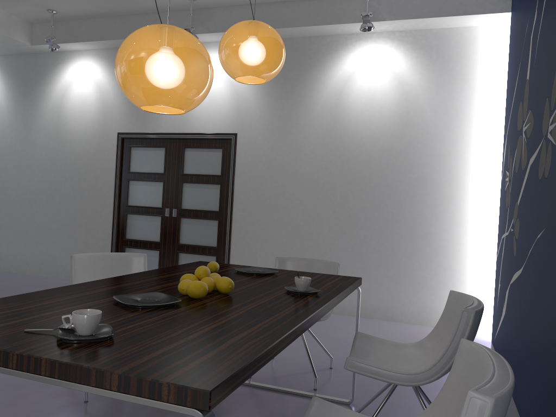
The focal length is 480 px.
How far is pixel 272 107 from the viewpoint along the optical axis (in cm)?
578

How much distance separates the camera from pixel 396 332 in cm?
484

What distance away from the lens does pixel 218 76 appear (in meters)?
6.02

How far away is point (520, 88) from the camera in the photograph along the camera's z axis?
12.2ft

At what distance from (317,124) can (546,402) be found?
3.91 metres

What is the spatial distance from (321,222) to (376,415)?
3.38 m

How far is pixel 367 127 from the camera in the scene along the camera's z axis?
213 inches

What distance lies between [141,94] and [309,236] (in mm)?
4071

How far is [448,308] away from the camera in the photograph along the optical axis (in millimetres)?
2525

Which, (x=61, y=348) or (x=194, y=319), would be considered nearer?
(x=61, y=348)

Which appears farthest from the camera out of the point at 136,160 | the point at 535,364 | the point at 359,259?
the point at 136,160

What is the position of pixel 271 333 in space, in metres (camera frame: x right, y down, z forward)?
(-0.02, 0.40, 1.56)

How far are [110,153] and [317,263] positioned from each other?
4013 millimetres

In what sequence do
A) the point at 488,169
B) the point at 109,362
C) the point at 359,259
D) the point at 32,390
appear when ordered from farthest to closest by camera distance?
1. the point at 359,259
2. the point at 488,169
3. the point at 32,390
4. the point at 109,362

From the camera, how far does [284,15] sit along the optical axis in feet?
17.8

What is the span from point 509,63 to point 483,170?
107 cm

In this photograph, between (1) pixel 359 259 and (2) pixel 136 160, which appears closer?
(1) pixel 359 259

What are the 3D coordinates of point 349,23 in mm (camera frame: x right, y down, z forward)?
(769, -1997, 5185)

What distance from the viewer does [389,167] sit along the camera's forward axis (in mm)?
5319

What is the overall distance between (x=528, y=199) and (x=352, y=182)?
8.21 ft

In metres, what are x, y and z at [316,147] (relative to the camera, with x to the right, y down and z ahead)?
(0.44, -0.70, 5.59)

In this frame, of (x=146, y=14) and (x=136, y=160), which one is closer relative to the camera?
(x=146, y=14)

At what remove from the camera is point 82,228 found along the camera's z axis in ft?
21.9
